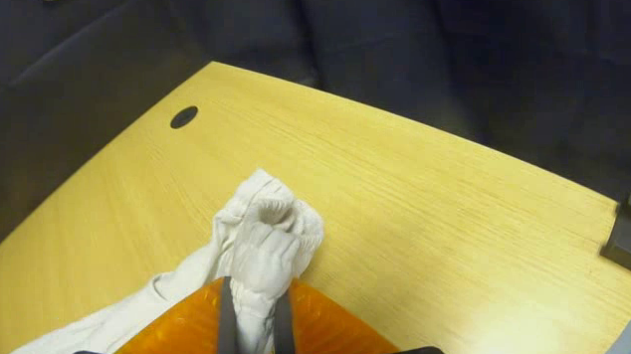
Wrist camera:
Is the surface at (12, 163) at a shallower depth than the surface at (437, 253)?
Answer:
no
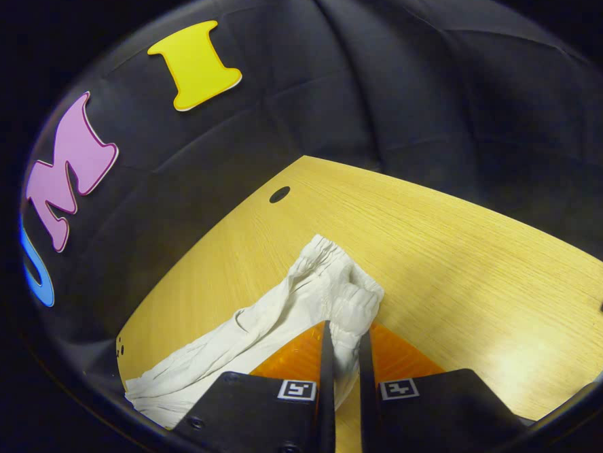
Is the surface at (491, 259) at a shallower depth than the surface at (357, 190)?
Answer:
yes
